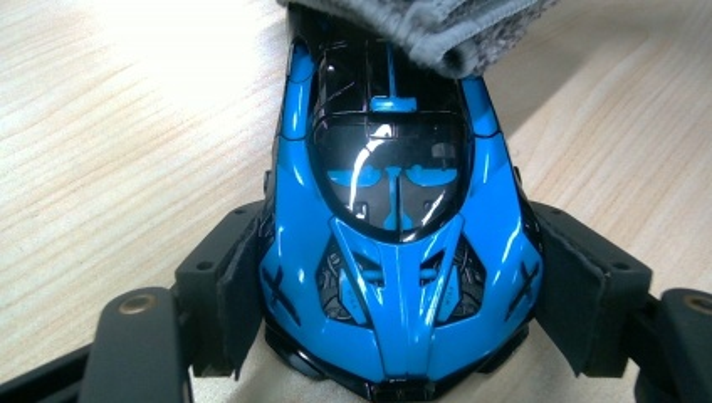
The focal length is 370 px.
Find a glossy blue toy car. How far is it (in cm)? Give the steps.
Location: (402, 242)
Edges: (265, 193), (538, 232)
Apparent span = √((538 − 265)² + (232 − 193)²) = 276 px
Actual span ≈ 5.9 cm
Distance = focal length × actual span ÷ apparent span = 370 × 5.9 ÷ 276 = 7.9 cm
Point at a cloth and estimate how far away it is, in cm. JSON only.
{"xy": [454, 34], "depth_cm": 7.1}
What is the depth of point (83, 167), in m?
0.124
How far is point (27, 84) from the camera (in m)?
0.144
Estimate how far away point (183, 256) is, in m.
0.108
